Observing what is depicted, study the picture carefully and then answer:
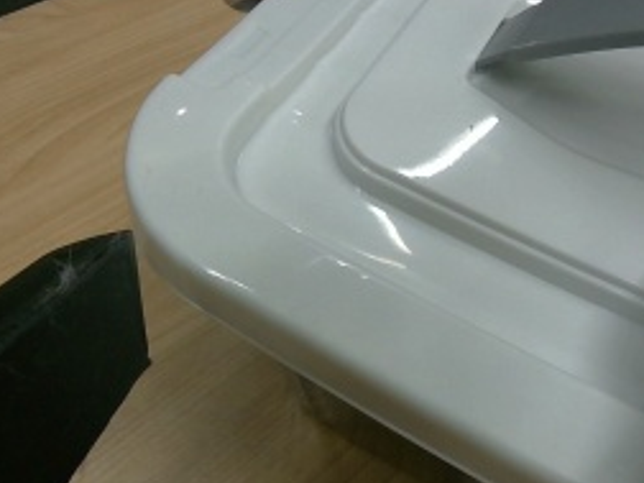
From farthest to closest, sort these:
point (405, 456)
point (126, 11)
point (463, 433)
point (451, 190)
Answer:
point (126, 11), point (405, 456), point (451, 190), point (463, 433)

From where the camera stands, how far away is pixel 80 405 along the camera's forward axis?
0.239 ft

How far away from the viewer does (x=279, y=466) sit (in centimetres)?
20.3

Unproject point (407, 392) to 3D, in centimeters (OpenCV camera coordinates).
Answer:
(1.3, 2.2, 8.1)

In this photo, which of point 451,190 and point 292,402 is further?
point 292,402

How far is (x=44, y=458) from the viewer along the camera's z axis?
0.217ft

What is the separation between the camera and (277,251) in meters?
0.09

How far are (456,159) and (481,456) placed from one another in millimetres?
58

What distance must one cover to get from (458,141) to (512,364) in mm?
51

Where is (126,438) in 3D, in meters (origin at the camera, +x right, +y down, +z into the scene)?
(-0.072, 0.073, 0.210)

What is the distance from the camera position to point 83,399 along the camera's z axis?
7.3cm

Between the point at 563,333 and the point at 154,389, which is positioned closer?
the point at 563,333

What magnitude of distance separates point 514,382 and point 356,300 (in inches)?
1.06

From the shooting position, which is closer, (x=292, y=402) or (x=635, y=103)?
(x=635, y=103)

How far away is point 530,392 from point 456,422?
0.47 inches

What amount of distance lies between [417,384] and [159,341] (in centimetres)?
17.2

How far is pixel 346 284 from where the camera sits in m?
0.09

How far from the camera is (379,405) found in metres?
0.09

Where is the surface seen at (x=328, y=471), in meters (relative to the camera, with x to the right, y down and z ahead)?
(0.003, 0.083, 0.201)

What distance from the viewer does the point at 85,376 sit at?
73mm

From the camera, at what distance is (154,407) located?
0.709 feet

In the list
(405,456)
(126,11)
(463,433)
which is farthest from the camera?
(126,11)

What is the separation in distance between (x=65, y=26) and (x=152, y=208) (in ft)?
1.04
